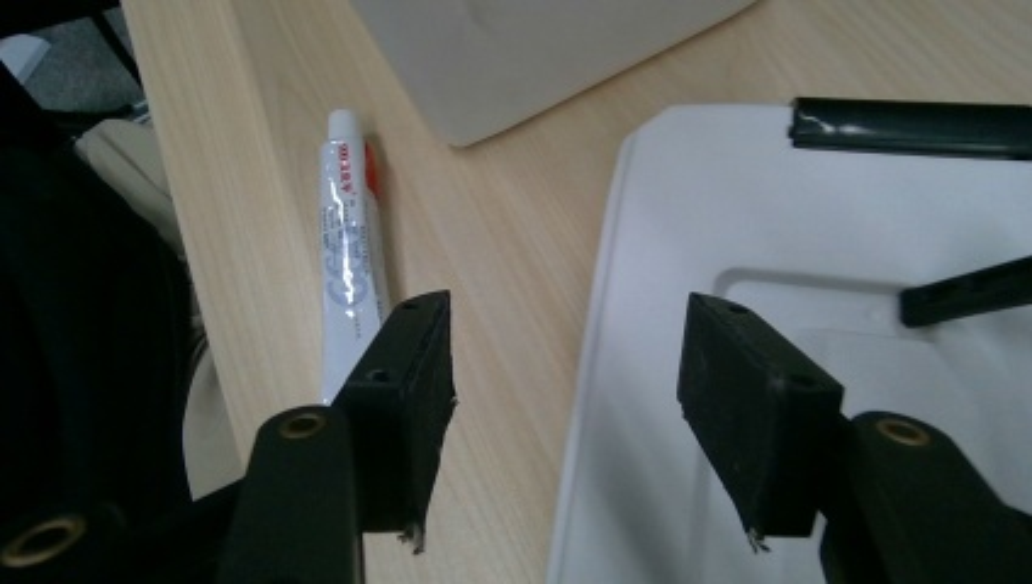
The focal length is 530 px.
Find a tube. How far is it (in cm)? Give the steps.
Position in the image: (346, 229)
Edges: (322, 255), (381, 254)
Size in pixels = sqrt((381 - 322)^2 + (255 - 254)^2) = 59 px
Real size: about 2.2 cm
Depth = focal length * real size / size in pixels = 530 * 2.2 / 59 = 19.8 cm
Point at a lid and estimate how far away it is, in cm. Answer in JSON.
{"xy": [753, 208], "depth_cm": 16.7}
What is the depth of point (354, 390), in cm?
7.2
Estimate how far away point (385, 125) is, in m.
0.241
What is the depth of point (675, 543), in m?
0.143
